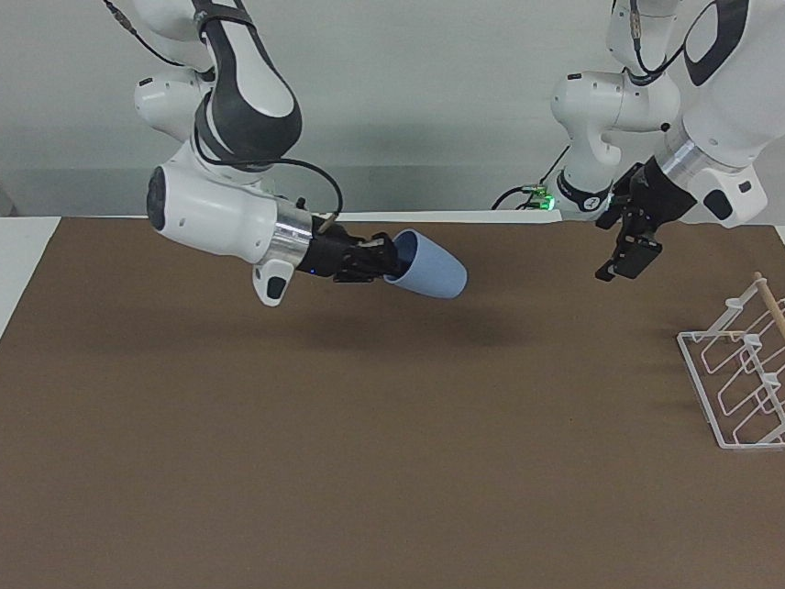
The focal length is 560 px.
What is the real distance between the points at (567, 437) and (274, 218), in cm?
60.3
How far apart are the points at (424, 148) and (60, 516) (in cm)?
144.7
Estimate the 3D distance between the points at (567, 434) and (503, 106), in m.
1.160
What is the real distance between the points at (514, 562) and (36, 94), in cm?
177.6
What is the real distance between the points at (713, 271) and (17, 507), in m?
1.328
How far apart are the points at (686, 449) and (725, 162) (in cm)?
53.8
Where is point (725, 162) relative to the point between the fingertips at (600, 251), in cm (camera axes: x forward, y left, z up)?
-20.4, -5.5, 6.2
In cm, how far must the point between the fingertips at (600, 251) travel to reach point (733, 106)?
26.8
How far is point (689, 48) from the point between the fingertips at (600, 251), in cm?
27.1
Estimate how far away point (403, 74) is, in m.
1.627
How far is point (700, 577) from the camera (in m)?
0.821
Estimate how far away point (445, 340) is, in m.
1.060
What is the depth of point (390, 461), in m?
0.919
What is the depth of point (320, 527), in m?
0.858
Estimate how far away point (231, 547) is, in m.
0.837
